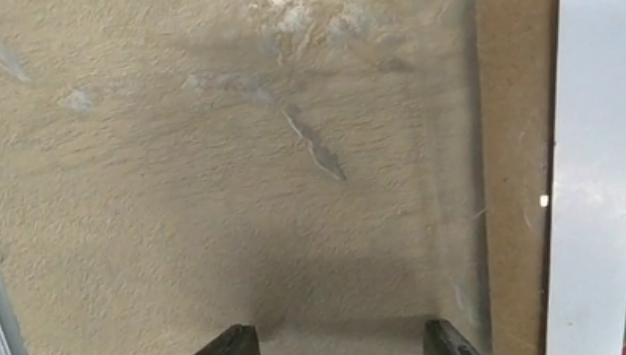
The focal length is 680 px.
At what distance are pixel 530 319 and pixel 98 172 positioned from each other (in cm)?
9.6

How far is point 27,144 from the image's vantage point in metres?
0.14

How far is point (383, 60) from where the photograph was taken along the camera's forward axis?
12.7 cm

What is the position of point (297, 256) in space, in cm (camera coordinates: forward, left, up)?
(14.4, 0.3, -1.7)

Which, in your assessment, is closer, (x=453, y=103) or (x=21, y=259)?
(x=453, y=103)

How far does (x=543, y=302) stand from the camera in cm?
13.9

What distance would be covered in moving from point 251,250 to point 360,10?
0.06 metres

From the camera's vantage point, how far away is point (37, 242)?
0.15 m

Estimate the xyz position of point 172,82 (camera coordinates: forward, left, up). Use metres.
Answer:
(0.135, 0.027, 0.018)

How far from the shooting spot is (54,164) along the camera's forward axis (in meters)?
0.14

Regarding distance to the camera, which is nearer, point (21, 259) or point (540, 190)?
point (540, 190)

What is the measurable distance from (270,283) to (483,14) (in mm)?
71

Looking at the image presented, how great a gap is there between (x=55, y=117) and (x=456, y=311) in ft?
0.30

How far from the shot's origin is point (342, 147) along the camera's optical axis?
134mm

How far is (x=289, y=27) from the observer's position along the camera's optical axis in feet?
0.42

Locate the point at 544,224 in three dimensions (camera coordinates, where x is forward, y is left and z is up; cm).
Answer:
(13.3, -4.7, -1.0)

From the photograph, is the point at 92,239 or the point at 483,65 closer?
the point at 483,65

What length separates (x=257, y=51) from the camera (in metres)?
0.13

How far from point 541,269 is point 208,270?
0.07 metres

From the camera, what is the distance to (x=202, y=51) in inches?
5.18
